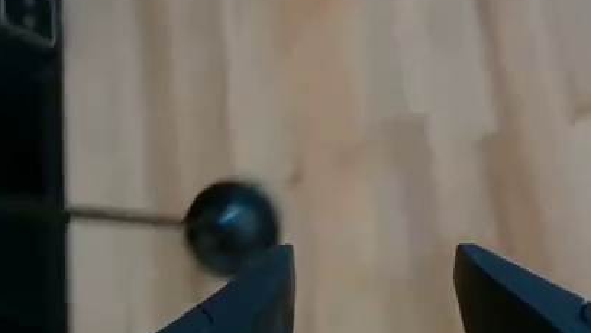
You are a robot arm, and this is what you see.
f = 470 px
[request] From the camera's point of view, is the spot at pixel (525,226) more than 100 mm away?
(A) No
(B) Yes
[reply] (B)
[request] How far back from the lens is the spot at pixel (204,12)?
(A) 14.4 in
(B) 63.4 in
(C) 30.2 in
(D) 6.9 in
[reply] (A)
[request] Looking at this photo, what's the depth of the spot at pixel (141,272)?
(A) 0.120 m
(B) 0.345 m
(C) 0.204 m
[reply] (B)
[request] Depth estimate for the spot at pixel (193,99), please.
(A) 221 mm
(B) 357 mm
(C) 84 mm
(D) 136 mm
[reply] (B)
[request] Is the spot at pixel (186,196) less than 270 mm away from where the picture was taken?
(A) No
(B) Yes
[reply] (A)
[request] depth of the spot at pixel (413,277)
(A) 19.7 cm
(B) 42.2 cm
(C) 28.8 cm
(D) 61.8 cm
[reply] (C)
